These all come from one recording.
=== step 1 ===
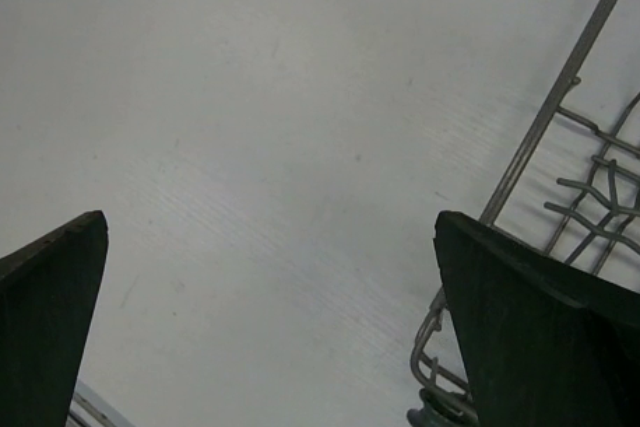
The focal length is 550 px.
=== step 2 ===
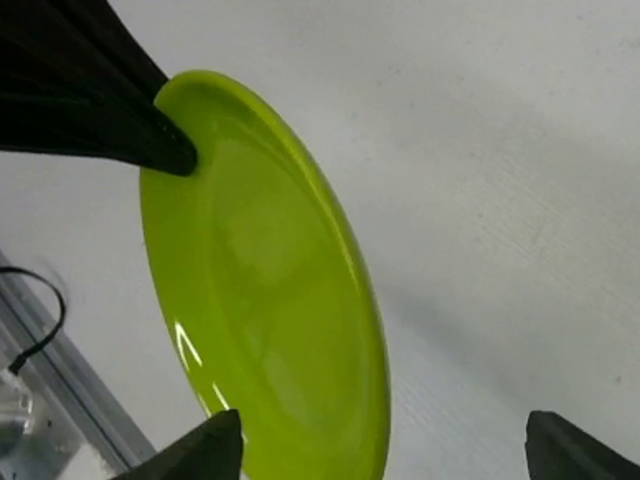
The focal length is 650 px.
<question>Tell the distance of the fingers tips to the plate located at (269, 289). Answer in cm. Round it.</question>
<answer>Around 12 cm</answer>
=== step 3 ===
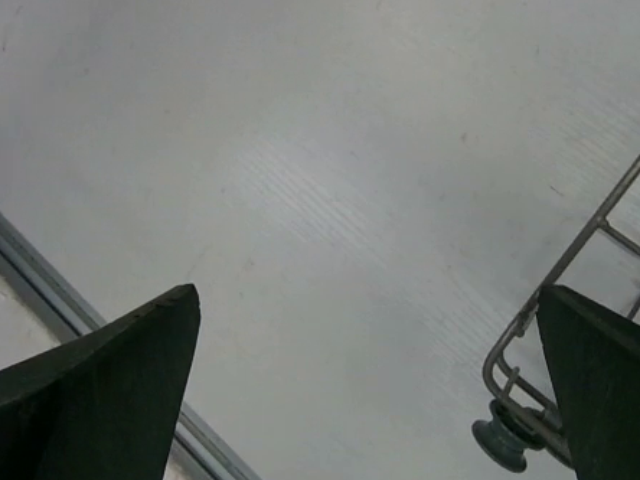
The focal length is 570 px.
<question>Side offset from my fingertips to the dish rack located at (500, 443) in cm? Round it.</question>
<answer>6 cm to the right</answer>
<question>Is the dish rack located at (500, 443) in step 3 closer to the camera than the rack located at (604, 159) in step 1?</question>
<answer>Yep</answer>
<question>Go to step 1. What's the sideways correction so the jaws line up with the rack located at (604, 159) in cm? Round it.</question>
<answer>21 cm to the right</answer>
